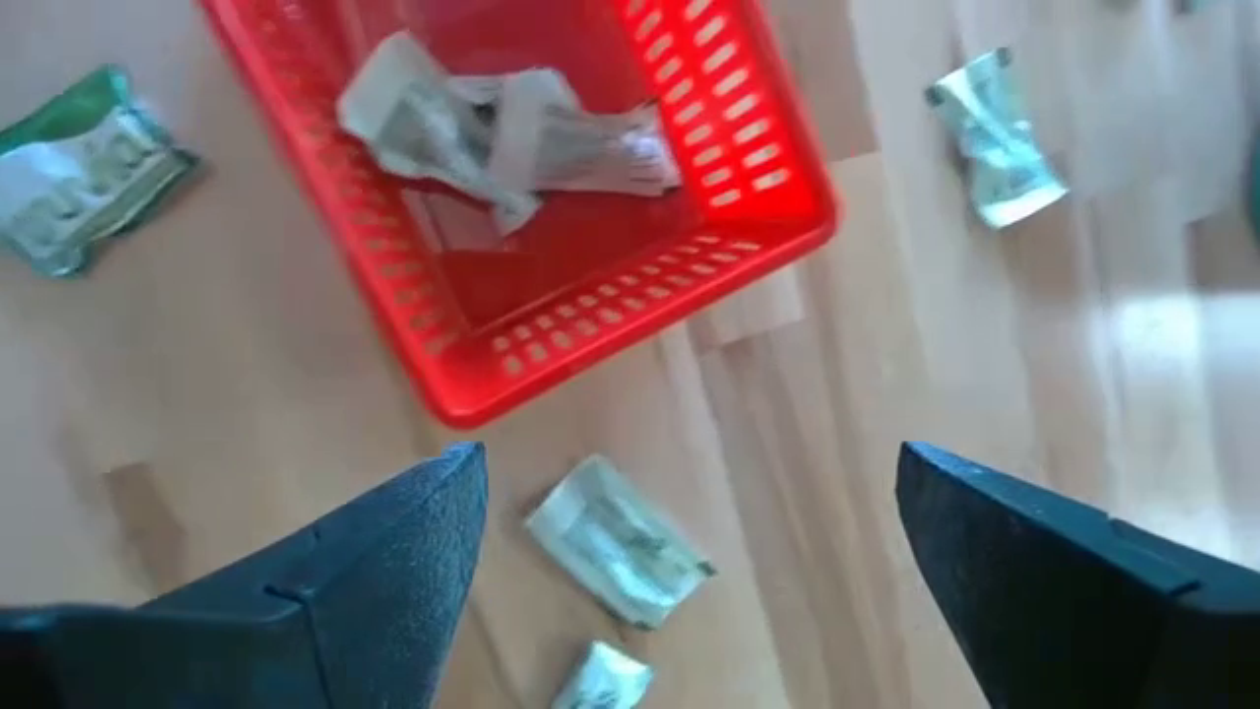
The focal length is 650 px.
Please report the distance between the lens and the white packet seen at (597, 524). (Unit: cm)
Depth: 21.0 cm.
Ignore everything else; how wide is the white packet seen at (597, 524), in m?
Maybe 0.033 m.
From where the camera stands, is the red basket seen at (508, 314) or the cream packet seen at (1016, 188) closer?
I'd say the red basket.
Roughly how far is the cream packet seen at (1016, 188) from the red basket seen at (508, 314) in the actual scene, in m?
Around 0.196 m.
